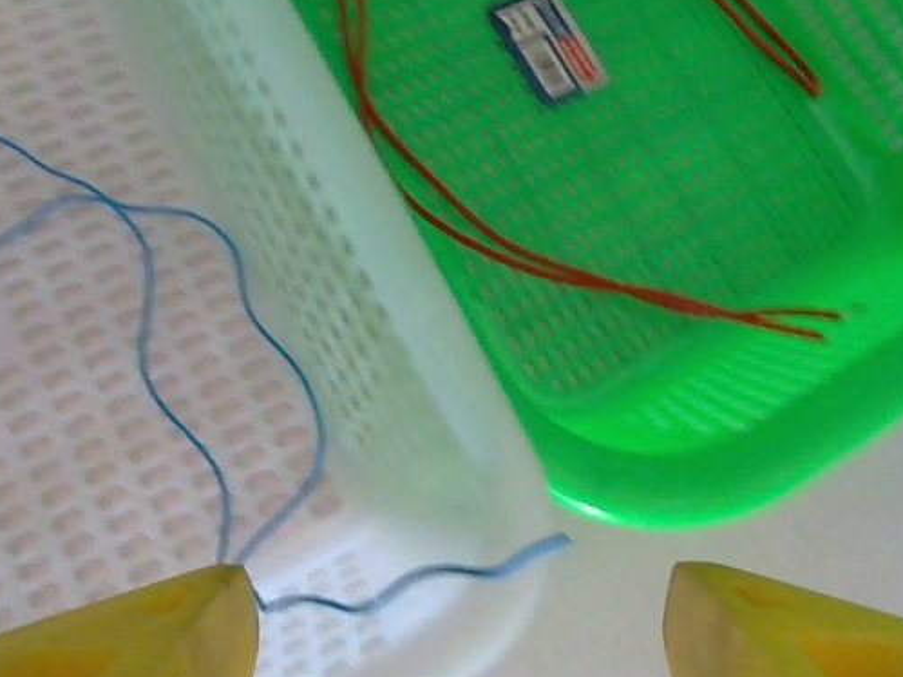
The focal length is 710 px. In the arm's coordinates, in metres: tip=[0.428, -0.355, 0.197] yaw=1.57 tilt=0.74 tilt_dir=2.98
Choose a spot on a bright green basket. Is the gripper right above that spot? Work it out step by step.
Bright green basket: at (681, 464)
Going straight down, the gripper lands at: (409, 574)
Offset right in the picture ≈ 0.071 m
Offset up in the picture ≈ 0.027 m
Picture right, in the arm's axes = (cos(yaw), sin(yaw)) = (cos(1.57), sin(1.57)) = (0.001, 1.000)
Picture up, in the arm's axes = (-sin(yaw), cos(yaw)) = (-1.000, 0.001)
Move = offset right × picture right + offset up × picture up = 0.071 × (0.001, 1.000) + 0.027 × (-1.000, 0.001) = (-0.027, 0.071) m
Goal = tip + move = (0.428, -0.355) + (-0.027, 0.071) = (0.401, -0.284) m
Distance to move = √((-0.027)² + 0.071²) = 0.076 m
Lined up (within 0.02 m)? 0.076 ≥ 0.02, so no
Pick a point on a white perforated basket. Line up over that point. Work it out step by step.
White perforated basket: at (355, 319)
Going straight down, the gripper lands at: (409, 574)
Offset right in the picture ≈ -0.015 m
Offset up in the picture ≈ 0.070 m
Picture right, in the arm's axes = (cos(yaw), sin(yaw)) = (cos(1.57), sin(1.57)) = (0.001, 1.000)
Picture up, in the arm's axes = (-sin(yaw), cos(yaw)) = (-1.000, 0.001)
Move = offset right × picture right + offset up × picture up = -0.015 × (0.001, 1.000) + 0.070 × (-1.000, 0.001) = (-0.070, -0.015) m
Goal = tip + move = (0.428, -0.355) + (-0.070, -0.015) = (0.358, -0.370) m
Distance to move = √((-0.070)² + (-0.015)²) = 0.072 m
Lined up before moving (within 0.02 m)? 0.072 ≥ 0.02, so no
